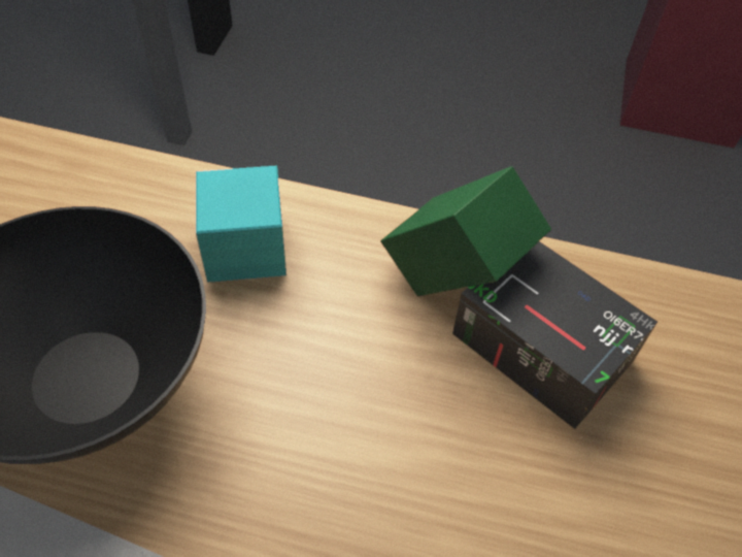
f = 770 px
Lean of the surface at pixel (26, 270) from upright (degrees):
37
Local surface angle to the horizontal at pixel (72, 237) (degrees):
61
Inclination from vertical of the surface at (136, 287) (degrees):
43
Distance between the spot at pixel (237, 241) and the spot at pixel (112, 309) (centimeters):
7.3
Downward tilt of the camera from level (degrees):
54
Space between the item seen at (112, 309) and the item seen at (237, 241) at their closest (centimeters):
1.7
